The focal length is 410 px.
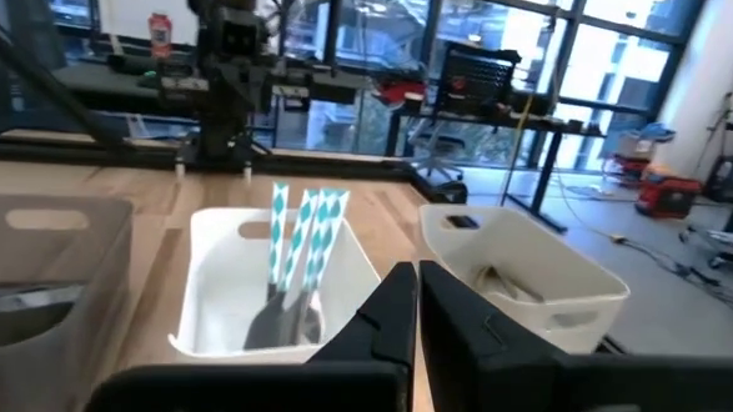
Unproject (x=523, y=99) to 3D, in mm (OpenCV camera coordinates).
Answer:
(1005, -680, 2549)

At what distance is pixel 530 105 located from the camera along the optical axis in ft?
8.373

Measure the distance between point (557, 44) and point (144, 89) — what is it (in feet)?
13.163

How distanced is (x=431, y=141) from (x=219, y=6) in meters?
3.142

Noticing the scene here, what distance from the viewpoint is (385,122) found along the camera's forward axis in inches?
128.36

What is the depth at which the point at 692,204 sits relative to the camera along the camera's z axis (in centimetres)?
372.8

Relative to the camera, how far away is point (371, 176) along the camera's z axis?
0.792m

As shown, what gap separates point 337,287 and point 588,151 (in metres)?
4.696

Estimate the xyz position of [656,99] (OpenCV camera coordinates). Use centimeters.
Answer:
(330.1, -121.6, 447.9)

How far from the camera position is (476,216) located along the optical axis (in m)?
0.479

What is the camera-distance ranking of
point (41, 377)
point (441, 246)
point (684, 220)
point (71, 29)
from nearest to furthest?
point (41, 377) → point (441, 246) → point (71, 29) → point (684, 220)

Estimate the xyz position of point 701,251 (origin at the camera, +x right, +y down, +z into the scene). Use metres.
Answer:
(2.587, 0.352, 3.015)

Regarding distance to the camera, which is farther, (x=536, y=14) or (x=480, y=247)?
(x=536, y=14)

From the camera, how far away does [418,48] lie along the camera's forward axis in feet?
11.881

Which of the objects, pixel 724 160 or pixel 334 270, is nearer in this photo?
pixel 334 270

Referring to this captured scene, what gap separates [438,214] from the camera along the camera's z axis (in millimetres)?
458

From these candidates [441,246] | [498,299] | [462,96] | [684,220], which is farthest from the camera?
[684,220]

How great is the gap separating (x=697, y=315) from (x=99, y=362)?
2.797m

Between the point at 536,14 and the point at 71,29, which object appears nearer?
the point at 71,29

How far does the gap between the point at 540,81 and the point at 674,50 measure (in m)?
1.770

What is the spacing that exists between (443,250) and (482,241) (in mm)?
53

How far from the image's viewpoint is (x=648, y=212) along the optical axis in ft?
12.123

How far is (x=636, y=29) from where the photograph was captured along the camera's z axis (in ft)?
13.569
